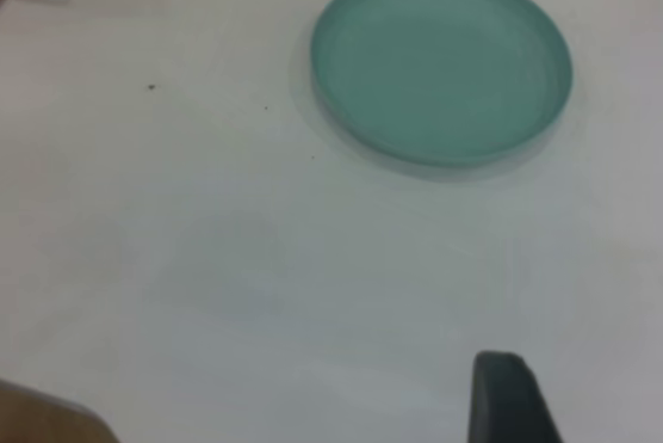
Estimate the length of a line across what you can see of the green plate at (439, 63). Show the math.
Real size ≈ 20.0 cm
Opposite edges: (313, 66), (570, 66)
Size in the image = 570 − 313 = 257 px
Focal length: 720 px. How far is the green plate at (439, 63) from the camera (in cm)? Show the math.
Distance from the camera = focal length × real size ÷ size in the image = 720 × 20.0 ÷ 257 = 56.0 cm
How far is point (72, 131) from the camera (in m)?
0.540
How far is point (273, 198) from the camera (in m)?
0.512
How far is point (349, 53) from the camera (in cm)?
58.0
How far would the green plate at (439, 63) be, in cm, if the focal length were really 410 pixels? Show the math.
Distance from the camera = focal length × real size ÷ size in the image = 410 × 20.0 ÷ 257 = 31.9 cm
